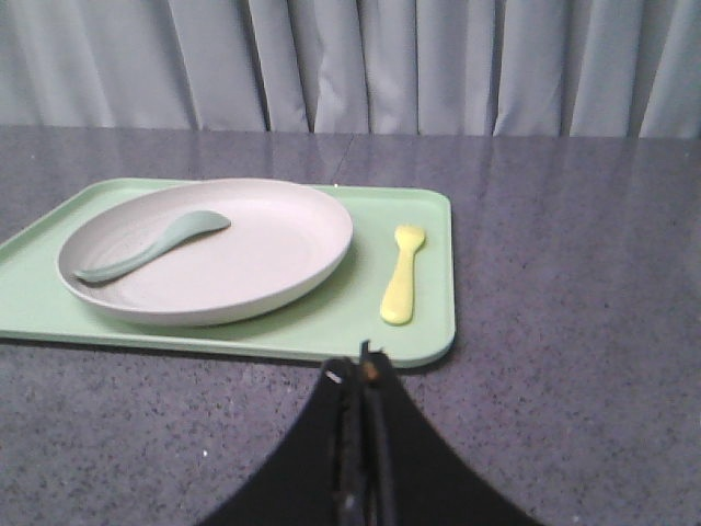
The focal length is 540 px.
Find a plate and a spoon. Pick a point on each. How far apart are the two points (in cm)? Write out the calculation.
Plate: at (286, 240), depth ≈ 47.5 cm
Spoon: at (200, 221), depth ≈ 48.0 cm
Difference in the image plane ≈ 7.8 cm
Depth difference = 48.0 - 47.5 = 0.5 cm
Total distance = sqrt(difference in the image plane^2 + depth difference^2) = sqrt(7.8^2 + 0.5^2) = 7.8 cm
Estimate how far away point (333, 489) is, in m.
0.07
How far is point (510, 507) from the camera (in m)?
0.06
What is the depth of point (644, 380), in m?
0.32
